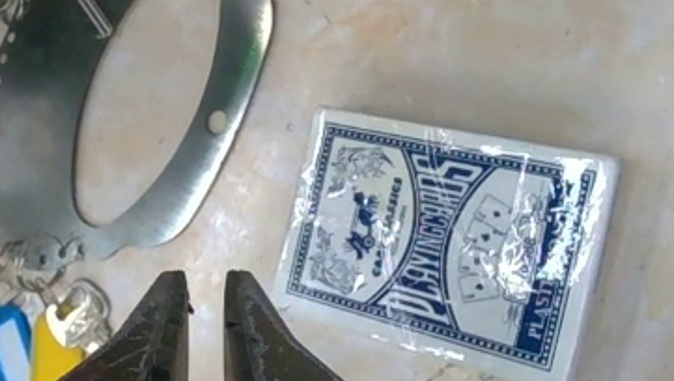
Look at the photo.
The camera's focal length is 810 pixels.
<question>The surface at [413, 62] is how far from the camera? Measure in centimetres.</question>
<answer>26.6 cm</answer>
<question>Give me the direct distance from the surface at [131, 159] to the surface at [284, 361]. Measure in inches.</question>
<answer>8.6 in</answer>
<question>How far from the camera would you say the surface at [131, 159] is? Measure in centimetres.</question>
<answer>30.2 cm</answer>
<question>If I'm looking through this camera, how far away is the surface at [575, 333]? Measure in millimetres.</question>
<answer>223 mm</answer>
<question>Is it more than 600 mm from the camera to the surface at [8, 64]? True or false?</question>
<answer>False</answer>
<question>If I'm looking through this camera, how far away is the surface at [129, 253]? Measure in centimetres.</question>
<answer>29.9 cm</answer>
